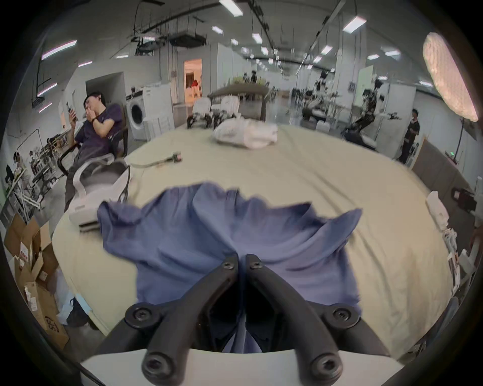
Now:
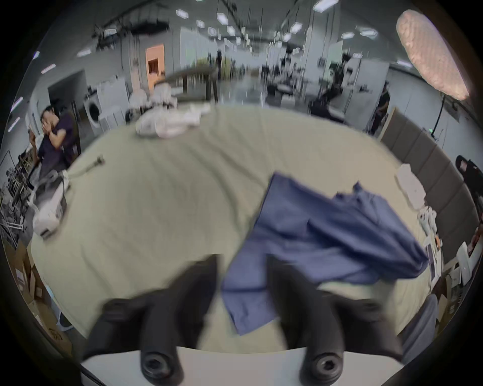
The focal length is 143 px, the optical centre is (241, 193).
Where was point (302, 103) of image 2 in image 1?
[335, 129]
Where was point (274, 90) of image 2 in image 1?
[310, 115]
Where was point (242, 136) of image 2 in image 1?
[320, 159]
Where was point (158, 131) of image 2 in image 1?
[245, 141]
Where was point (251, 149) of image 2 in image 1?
[333, 172]
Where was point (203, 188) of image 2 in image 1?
[315, 200]
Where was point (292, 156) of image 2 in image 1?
[361, 181]
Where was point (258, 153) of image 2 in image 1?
[339, 176]
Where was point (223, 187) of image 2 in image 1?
[329, 201]
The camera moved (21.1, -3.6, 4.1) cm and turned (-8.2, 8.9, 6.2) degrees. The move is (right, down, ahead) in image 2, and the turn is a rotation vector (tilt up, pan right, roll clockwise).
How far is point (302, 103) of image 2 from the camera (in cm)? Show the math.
Same point in image 1: (335, 129)
Lens distortion: too large to triangulate
Estimated depth ≈ 304.8 cm
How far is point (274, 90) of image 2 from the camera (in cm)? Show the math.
Same point in image 1: (310, 115)
Lens distortion: too large to triangulate
Estimated depth ≈ 305.7 cm
